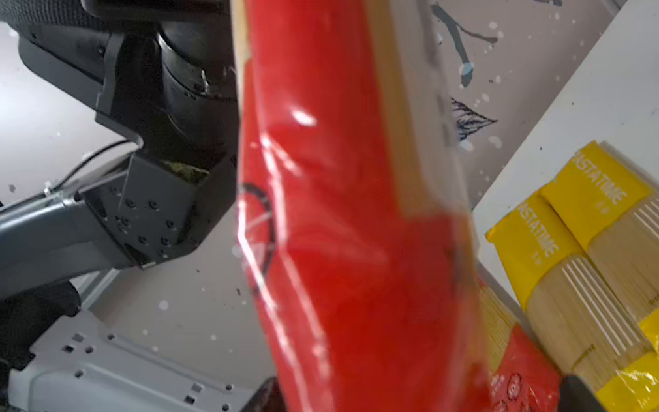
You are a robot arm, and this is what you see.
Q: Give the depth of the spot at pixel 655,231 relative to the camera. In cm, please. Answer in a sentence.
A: The distance between the lens and the spot at pixel 655,231 is 32.1 centimetres.
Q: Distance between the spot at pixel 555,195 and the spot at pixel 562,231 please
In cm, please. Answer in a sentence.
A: The straight-line distance between the spot at pixel 555,195 and the spot at pixel 562,231 is 6.1 centimetres.
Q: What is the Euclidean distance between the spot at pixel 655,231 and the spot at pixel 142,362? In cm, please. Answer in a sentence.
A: Measured point to point, the spot at pixel 655,231 and the spot at pixel 142,362 are 44.3 centimetres apart.
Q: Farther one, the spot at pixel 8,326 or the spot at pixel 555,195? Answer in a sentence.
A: As for the spot at pixel 8,326 and the spot at pixel 555,195, the farther away is the spot at pixel 555,195.
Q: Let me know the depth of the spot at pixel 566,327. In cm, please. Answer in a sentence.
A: Judging by eye, the spot at pixel 566,327 is 35.2 centimetres from the camera.
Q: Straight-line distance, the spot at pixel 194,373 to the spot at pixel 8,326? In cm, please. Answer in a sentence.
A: As the crow flies, the spot at pixel 194,373 to the spot at pixel 8,326 is 14.0 centimetres.
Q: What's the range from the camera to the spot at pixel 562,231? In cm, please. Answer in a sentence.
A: The spot at pixel 562,231 lies at roughly 43.0 centimetres from the camera.
